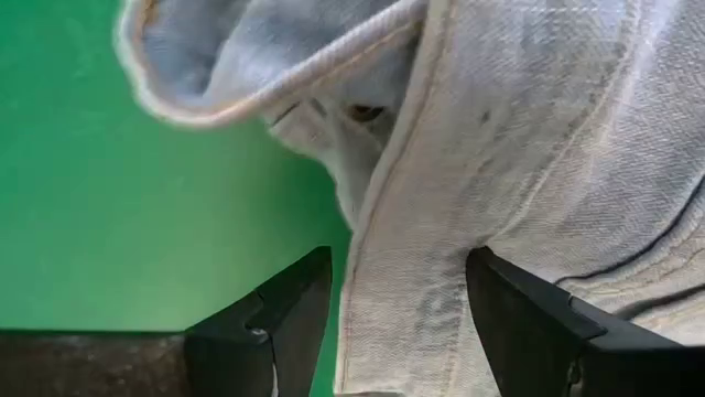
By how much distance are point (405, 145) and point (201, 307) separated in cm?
12.0

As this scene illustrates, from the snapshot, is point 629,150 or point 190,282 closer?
point 629,150

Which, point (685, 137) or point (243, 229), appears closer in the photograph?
point (685, 137)

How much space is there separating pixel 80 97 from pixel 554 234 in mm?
167

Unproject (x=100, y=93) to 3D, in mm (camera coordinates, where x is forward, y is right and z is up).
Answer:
(129, -93, 40)

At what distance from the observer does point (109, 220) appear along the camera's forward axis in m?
0.142

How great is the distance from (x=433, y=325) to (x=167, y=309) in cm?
11.2

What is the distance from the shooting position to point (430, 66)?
0.238ft

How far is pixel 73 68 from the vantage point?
12.7 centimetres

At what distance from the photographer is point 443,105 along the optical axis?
7.7 centimetres

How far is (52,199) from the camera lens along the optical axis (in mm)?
138

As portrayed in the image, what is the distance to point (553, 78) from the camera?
76 mm

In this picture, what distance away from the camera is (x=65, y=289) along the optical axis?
0.487 feet

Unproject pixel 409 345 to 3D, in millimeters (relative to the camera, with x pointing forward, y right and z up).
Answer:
(118, 18, -48)

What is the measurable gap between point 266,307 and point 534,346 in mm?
52

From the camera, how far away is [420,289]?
0.108 meters

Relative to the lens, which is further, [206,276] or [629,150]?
[206,276]

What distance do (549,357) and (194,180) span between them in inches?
5.09

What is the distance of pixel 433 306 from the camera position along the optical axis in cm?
11.1

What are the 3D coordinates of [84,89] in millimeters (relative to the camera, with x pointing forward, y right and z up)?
(129, -99, 41)

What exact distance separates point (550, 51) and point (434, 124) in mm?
28
